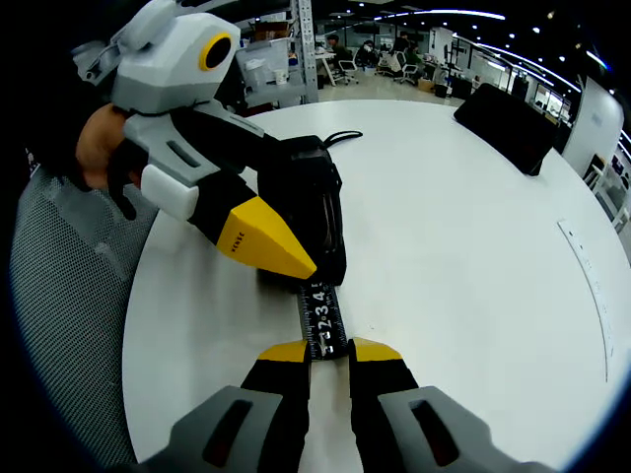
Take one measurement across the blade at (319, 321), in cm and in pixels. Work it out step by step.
True size ≈ 2.4 cm
Opposite edges: (301, 326), (341, 317)
Size in pixels = √((341 - 301)² + (326 - 317)²) = 41 px
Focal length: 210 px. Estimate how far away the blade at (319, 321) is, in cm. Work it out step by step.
Depth = focal length × true size / size in pixels = 210 × 2.4 / 41 = 12.3 cm
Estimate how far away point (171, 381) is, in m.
0.10
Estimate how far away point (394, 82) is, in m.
3.55
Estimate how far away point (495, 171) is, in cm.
22.4
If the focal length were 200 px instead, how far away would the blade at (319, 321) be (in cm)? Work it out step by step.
Depth = focal length × true size / size in pixels = 200 × 2.4 / 41 = 11.7 cm
